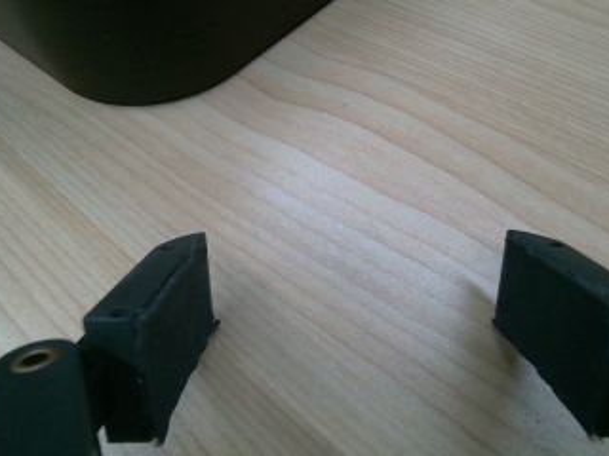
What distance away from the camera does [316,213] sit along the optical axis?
0.388ft

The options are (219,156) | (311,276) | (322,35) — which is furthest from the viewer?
(322,35)

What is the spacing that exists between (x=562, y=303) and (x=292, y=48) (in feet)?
0.416

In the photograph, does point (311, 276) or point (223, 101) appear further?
point (223, 101)

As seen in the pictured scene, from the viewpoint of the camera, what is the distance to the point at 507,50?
0.152 metres

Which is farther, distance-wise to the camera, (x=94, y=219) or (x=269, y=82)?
(x=269, y=82)

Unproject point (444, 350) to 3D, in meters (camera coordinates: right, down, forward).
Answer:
(0.034, 0.030, 0.099)

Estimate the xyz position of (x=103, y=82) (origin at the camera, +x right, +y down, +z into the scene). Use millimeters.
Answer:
(-63, -46, 132)

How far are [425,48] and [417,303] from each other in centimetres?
10.1

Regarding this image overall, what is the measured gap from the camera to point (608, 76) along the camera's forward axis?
14.4cm

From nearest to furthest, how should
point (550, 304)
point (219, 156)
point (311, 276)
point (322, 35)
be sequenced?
point (550, 304)
point (311, 276)
point (219, 156)
point (322, 35)

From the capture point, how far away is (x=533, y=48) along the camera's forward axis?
0.498 ft

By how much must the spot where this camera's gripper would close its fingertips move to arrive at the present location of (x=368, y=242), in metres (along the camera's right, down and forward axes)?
(0.005, -0.005, 0.002)

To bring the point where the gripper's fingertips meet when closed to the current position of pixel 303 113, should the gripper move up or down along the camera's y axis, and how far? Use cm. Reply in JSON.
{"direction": "up", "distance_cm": 4.7}

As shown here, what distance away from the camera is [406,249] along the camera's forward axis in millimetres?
112

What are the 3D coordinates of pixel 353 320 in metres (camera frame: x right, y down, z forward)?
(0.012, 0.023, 0.103)

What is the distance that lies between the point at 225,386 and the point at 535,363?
0.066 metres

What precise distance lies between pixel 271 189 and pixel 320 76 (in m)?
0.051

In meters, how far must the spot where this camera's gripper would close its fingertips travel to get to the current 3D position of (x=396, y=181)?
0.029

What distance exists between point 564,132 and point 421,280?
0.244 feet

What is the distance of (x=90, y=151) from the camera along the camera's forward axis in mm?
132

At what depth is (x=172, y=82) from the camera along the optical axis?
135mm

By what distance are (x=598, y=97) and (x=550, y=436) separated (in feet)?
0.374

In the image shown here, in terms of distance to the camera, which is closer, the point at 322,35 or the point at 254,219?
the point at 254,219

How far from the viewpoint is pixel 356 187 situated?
123 millimetres

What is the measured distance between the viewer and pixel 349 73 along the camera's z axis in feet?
0.482

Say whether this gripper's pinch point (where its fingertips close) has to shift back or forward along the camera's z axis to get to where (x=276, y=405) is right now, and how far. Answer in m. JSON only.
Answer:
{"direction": "back", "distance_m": 0.018}
